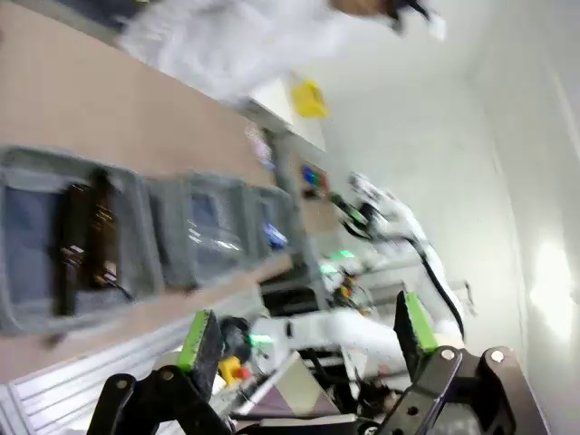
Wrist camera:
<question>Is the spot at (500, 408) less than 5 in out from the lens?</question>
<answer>Yep</answer>
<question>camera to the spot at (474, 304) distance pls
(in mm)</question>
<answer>Close to 3521 mm.</answer>
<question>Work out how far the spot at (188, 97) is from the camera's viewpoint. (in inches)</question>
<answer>Approximately 32.8 in.</answer>
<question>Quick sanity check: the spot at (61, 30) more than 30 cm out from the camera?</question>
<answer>Yep</answer>
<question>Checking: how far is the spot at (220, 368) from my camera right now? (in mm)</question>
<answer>Somewhere near 900 mm.</answer>
